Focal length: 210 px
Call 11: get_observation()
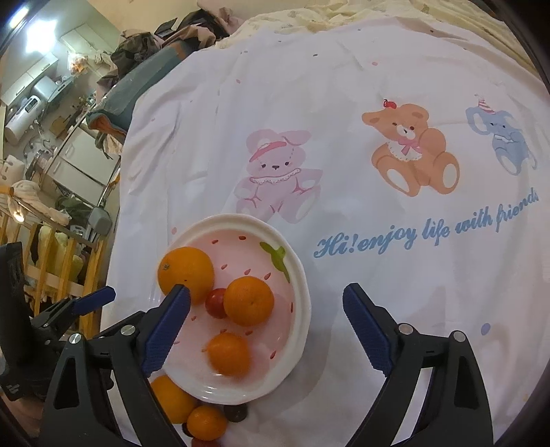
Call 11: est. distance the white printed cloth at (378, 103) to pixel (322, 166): 12.8 cm.
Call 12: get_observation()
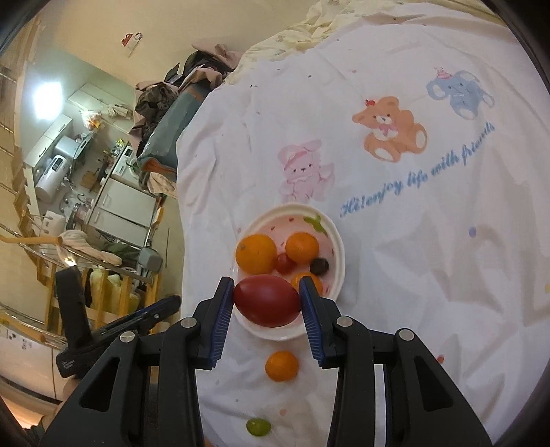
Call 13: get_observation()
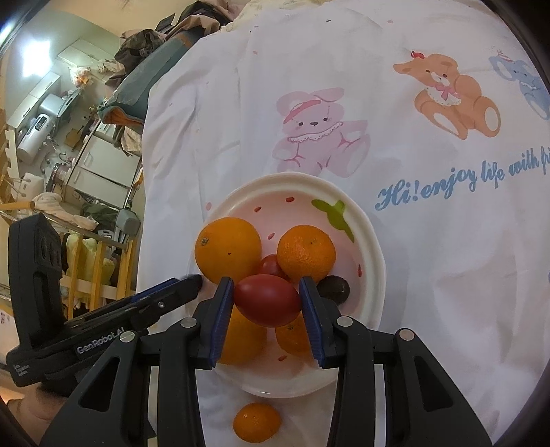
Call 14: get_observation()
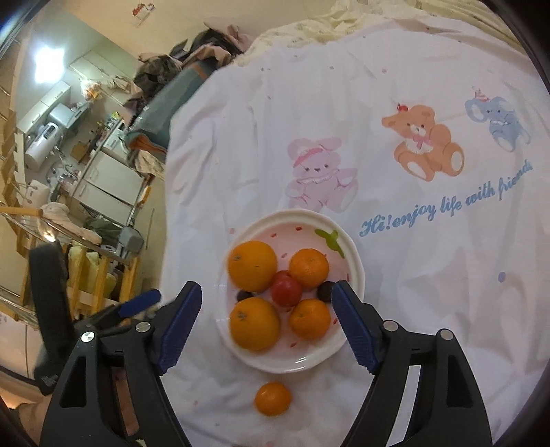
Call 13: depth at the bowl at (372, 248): 12.9 cm.
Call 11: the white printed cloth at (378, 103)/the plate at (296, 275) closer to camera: The plate.
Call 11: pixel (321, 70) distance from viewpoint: 28.7 cm.
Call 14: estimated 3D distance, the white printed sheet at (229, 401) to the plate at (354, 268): 23.2 cm.
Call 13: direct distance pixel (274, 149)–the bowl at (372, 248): 15.7 cm.
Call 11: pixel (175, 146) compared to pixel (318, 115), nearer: Pixel (318, 115).
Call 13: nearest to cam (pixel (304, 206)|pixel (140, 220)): Pixel (304, 206).
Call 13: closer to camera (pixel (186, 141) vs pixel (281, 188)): Pixel (281, 188).
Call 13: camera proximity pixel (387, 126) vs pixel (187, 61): Pixel (387, 126).
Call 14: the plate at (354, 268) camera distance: 20.0 cm.
